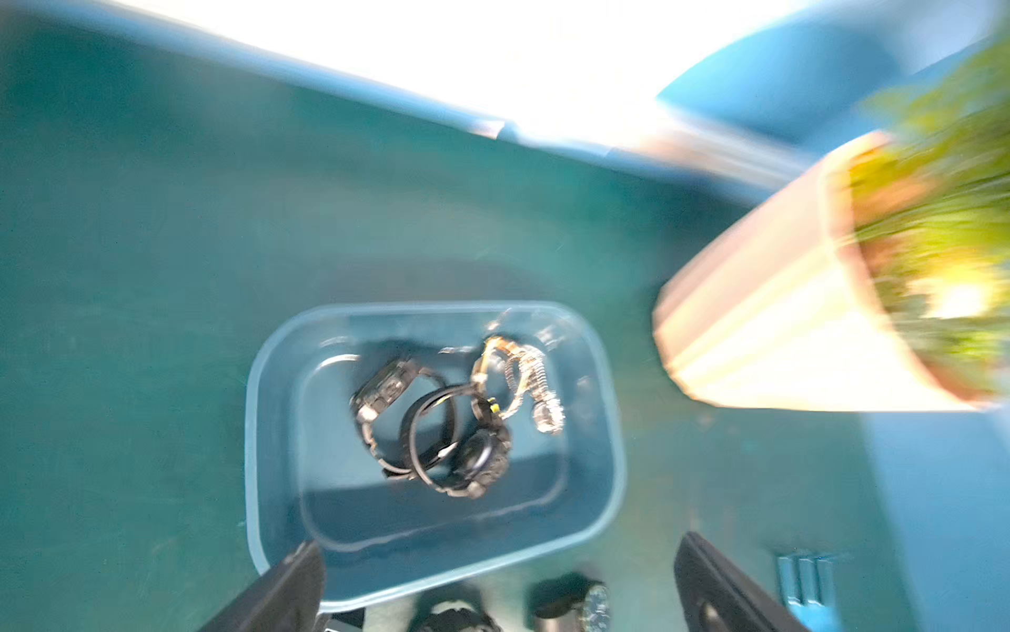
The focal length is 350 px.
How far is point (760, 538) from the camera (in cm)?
38.0
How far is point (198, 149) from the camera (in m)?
0.273
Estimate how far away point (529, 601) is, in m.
0.284
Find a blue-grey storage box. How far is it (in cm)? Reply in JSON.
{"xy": [405, 538], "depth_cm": 25.9}
